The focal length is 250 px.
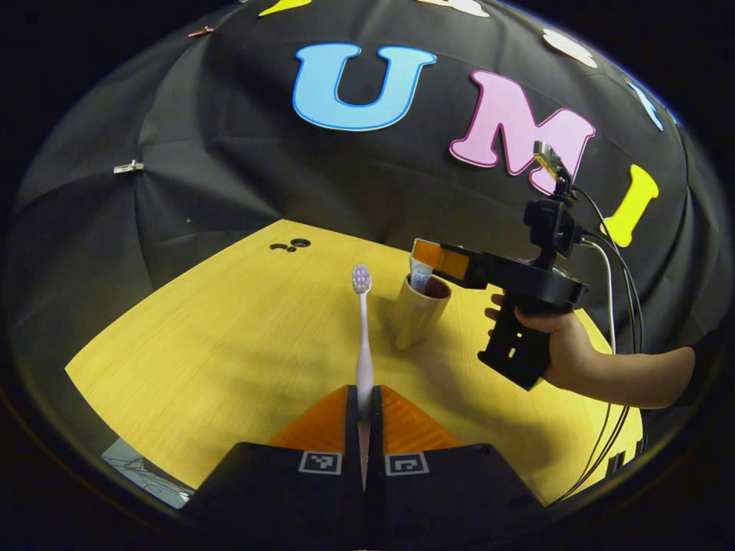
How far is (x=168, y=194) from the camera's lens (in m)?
0.465

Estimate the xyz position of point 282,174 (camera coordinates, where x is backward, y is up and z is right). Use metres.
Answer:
(-0.579, 0.310, -0.228)

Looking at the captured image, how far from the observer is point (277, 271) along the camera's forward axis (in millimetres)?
463

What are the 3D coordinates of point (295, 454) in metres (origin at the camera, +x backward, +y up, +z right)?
(-0.058, -0.068, -0.024)

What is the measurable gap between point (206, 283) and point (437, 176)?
1.787 feet

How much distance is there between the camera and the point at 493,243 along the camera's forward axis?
1.922 ft

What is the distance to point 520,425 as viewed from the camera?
0.231 meters

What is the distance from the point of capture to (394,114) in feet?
1.382

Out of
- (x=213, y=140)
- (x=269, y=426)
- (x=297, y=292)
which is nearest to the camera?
(x=269, y=426)

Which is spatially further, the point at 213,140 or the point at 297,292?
the point at 213,140

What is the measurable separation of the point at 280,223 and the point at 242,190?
16.7 centimetres

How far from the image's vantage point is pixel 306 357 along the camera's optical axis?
0.297m

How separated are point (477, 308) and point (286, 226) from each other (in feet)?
1.852

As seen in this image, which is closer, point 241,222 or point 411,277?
point 411,277

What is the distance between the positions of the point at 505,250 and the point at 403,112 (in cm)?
47.2

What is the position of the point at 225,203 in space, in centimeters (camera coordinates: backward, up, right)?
(-59.3, 23.9, -40.7)

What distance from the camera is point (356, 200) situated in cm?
60.4

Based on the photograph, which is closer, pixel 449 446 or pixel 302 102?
pixel 449 446

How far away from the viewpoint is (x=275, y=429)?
0.633 feet

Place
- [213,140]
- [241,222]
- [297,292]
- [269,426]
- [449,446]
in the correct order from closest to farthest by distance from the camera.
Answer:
[449,446], [269,426], [297,292], [213,140], [241,222]

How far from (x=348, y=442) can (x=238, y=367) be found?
0.791ft

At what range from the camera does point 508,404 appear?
26.8cm

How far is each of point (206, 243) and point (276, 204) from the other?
0.255 meters
